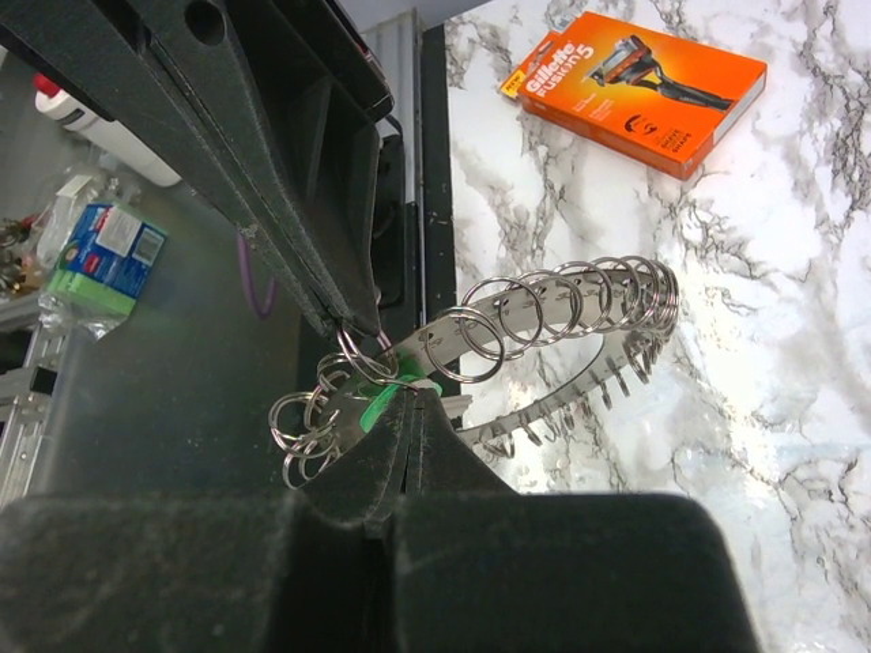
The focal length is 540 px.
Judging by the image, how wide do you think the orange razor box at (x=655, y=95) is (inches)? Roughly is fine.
My estimate is 4 inches.
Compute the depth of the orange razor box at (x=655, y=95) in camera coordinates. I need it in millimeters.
I'd say 428 millimeters.
